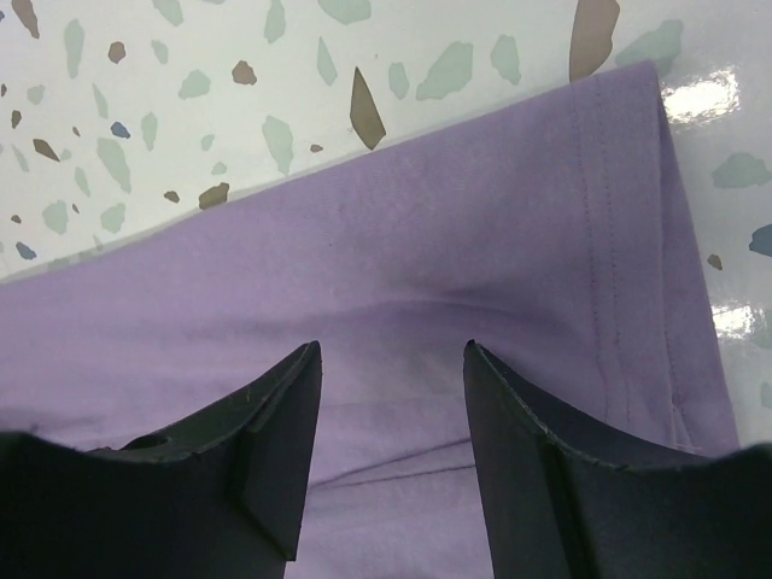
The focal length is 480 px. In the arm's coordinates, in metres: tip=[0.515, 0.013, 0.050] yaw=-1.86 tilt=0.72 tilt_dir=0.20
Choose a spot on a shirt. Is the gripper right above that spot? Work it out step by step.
Shirt: at (483, 278)
Going straight down, the gripper lands at: (425, 324)
Gap right in the picture ≈ 0.021 m
Gap up in the picture ≈ 0.020 m
Picture right, in the arm's axes = (cos(yaw), sin(yaw)) = (cos(-1.86), sin(-1.86)) = (-0.285, -0.958)
Picture up, in the arm's axes = (-sin(yaw), cos(yaw)) = (0.958, -0.285)
Move = gap right · picture right + gap up · picture up = 0.021 · (-0.285, -0.958) + 0.020 · (0.958, -0.285) = (0.013, -0.026) m
Target = tip + move = (0.515, 0.013) + (0.013, -0.026) = (0.528, -0.013) m
Length of the move = √(0.013² + (-0.026)²) = 0.029 m
Lined up (within 0.02 m)? 0.029 ≥ 0.02, so no
